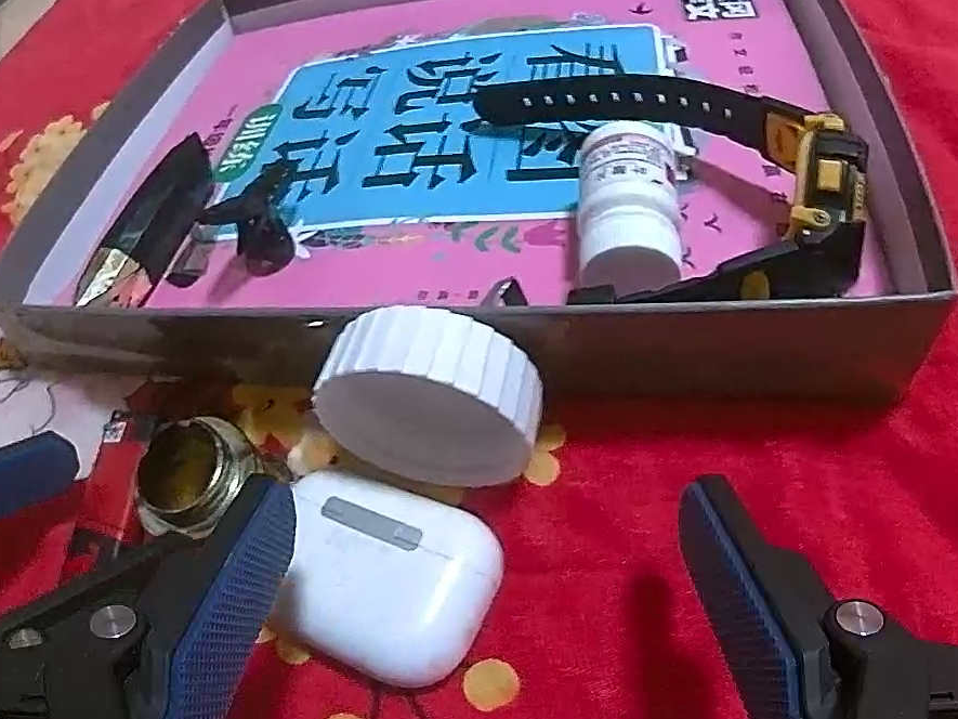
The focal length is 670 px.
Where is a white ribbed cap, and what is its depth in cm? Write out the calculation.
Pixel: (435, 399)
Opposite edges: (330, 353), (535, 438)
Size in the image = √((535 − 330)² + (438 − 353)²) = 222 px
Physical size ≈ 4.6 cm
Distance = focal length × physical size ÷ size in the image = 670 × 4.6 ÷ 222 = 13.9 cm
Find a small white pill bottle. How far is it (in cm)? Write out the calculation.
Pixel: (627, 198)
Opposite edges: (577, 209), (677, 207)
Size in the image = √((677 − 577)² + (209 − 207)²) = 100 px
Physical size ≈ 2.5 cm
Distance = focal length × physical size ÷ size in the image = 670 × 2.5 ÷ 100 = 16.8 cm
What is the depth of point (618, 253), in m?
0.152
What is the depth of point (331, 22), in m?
0.317
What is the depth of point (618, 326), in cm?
13.7
